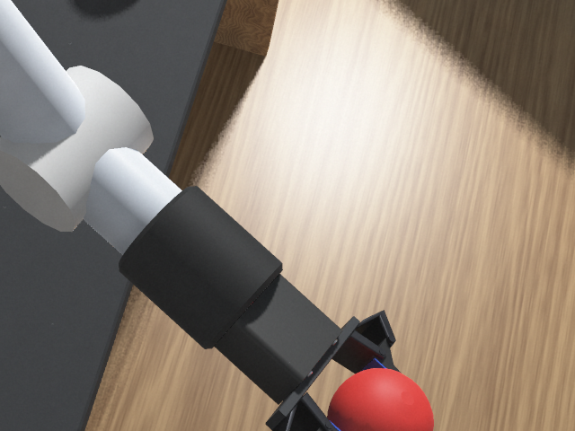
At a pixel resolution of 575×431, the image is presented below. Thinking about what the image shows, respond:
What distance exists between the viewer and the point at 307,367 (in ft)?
2.36

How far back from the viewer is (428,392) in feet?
5.43

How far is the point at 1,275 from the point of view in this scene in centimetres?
87.4

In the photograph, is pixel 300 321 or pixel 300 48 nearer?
pixel 300 321

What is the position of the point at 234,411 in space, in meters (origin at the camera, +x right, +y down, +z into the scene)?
(-0.069, 0.258, 1.610)

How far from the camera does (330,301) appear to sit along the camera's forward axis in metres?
1.70

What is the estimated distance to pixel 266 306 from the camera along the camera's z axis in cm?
73.1

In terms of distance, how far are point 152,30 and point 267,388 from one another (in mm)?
370

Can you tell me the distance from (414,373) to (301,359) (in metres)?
0.97

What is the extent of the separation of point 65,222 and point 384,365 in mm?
215

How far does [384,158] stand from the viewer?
5.928ft

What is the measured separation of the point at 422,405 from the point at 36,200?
26.2 cm

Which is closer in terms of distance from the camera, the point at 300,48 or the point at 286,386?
the point at 286,386

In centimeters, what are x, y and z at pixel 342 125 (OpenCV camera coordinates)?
(8.2, -13.4, 182.2)

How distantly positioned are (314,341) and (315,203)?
103.1 centimetres

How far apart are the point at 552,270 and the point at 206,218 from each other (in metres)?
1.13

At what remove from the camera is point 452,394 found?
1.66 metres

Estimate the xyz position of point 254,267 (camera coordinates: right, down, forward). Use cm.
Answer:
(-1.9, 3.0, 71.8)

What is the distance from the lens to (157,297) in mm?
726

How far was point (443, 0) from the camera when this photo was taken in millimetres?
1948
